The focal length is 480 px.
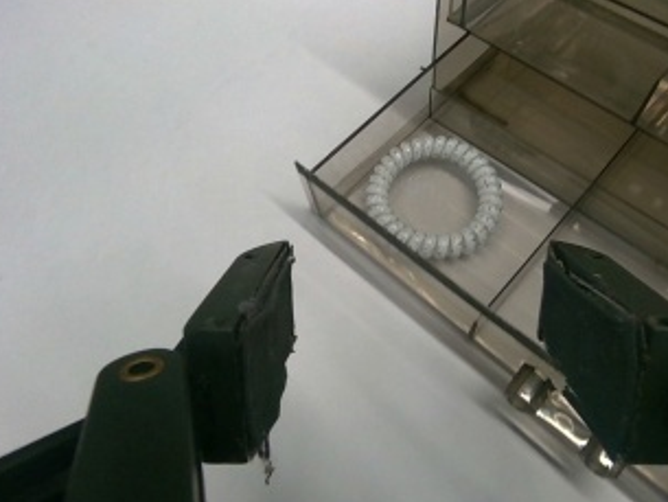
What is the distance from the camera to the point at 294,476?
0.147 meters

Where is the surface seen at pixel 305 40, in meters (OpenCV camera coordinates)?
(-0.014, -0.106, 0.241)

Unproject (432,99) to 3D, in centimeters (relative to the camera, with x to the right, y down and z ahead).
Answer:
(4.2, -6.4, 19.9)

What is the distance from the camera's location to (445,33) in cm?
18.7

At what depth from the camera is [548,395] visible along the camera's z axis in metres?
0.130

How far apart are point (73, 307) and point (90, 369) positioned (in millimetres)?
26

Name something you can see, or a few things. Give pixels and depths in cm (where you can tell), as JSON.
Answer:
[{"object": "drawer", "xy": [430, 275], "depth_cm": 14.2}, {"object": "hair tie", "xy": [436, 196]}]

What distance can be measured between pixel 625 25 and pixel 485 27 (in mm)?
53

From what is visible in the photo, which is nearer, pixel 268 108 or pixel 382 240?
pixel 382 240

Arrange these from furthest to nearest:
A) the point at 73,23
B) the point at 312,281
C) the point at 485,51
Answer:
1. the point at 73,23
2. the point at 485,51
3. the point at 312,281

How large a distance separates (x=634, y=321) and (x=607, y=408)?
0.016m

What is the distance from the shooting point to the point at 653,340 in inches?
2.53

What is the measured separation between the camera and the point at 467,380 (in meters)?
0.153

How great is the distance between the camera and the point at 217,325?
0.233 ft

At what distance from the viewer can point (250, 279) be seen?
0.276ft

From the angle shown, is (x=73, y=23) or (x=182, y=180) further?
(x=73, y=23)

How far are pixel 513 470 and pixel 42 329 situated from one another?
169 millimetres

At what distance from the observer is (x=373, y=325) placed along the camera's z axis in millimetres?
166
